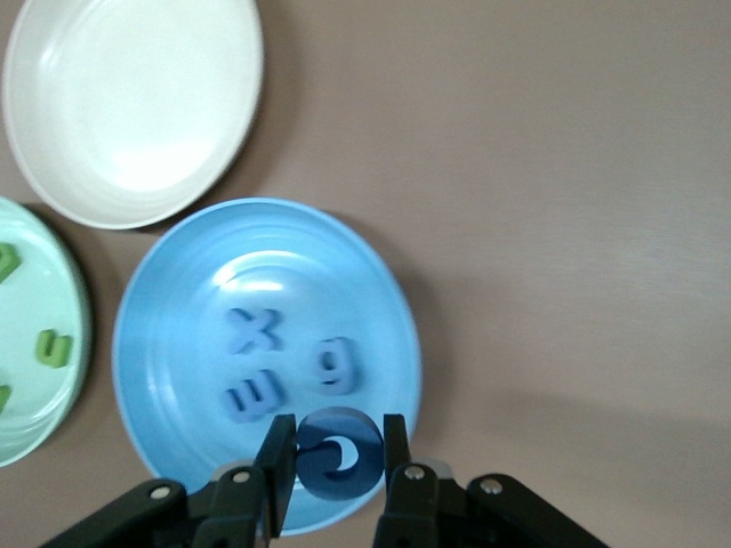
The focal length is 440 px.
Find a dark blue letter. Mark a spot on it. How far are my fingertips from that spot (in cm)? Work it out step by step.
Where the fingertips would meet: at (338, 436), depth ≈ 16.4 cm
Dark blue letter: at (337, 456), depth ≈ 14.6 cm
Ahead = object depth - fingertip depth = 14.6 - 16.4 = -1.8 cm
Right of the fingertips ≈ 0.1 cm
Down from the fingertips ≈ 0.0 cm
Straight-line distance = sqrt(ahead^2 + right^2 + down^2) = sqrt((-1.8)^2 + 0.1^2 + 0.0^2) = 1.8 cm
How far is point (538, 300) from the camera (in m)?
0.244
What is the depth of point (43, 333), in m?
0.320
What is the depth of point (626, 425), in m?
0.233
